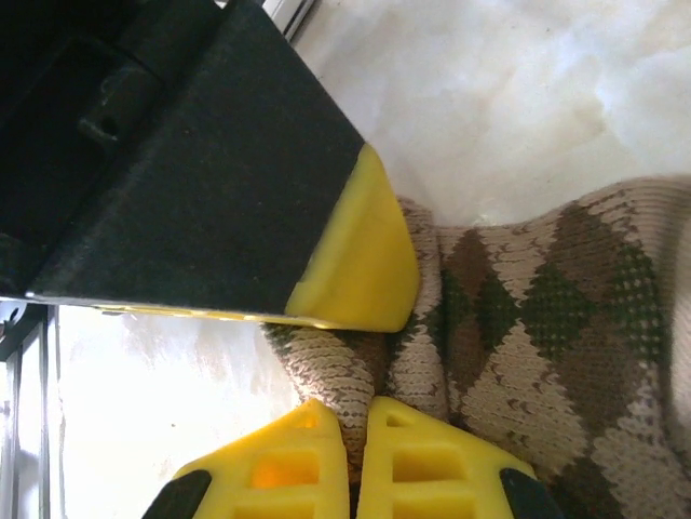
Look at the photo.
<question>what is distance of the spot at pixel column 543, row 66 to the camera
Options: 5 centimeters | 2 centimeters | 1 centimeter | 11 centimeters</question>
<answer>11 centimeters</answer>
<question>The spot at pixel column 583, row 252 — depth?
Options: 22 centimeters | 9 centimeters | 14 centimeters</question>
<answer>9 centimeters</answer>
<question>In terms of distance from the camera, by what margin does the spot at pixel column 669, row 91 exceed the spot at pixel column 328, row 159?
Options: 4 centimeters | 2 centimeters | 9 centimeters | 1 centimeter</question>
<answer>2 centimeters</answer>
